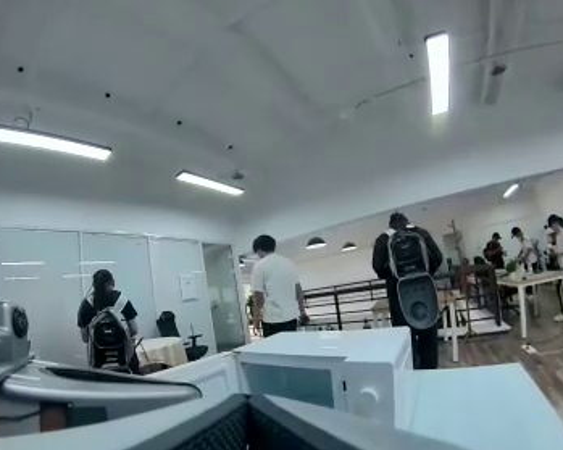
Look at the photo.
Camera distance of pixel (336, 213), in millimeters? 4354 millimeters.
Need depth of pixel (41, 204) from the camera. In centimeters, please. 236.2 centimeters.
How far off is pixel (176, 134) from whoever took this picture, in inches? 134.3 inches.
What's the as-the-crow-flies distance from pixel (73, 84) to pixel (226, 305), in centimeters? 427.2 centimeters.
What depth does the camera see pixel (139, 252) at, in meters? 3.365 meters.
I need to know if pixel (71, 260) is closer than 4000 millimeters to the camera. Yes.
